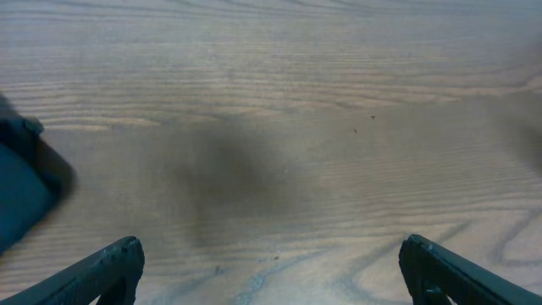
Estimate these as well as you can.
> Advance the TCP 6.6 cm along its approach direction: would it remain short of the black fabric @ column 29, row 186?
yes
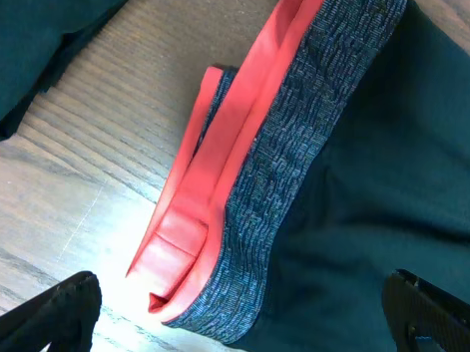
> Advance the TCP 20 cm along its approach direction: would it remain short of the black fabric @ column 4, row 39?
no
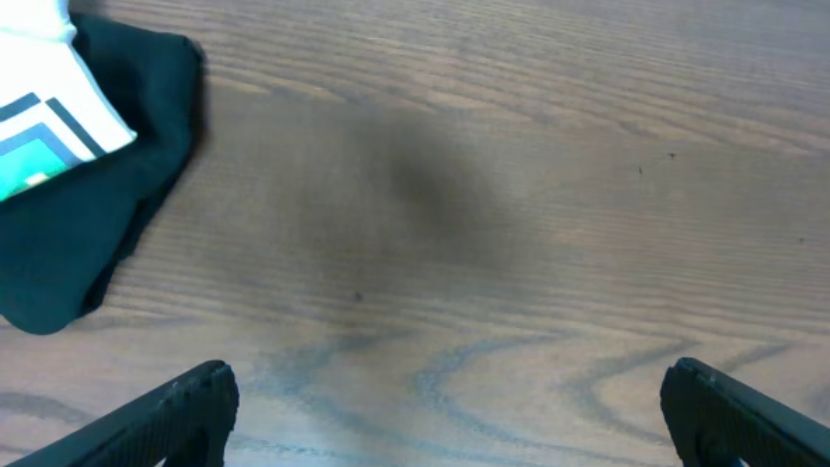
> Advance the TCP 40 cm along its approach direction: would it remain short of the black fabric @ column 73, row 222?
no
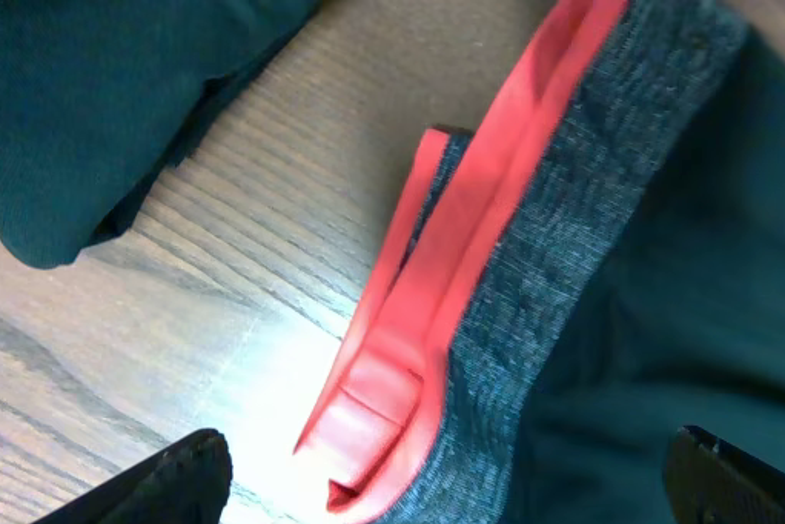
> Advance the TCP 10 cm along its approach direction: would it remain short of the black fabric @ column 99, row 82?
no
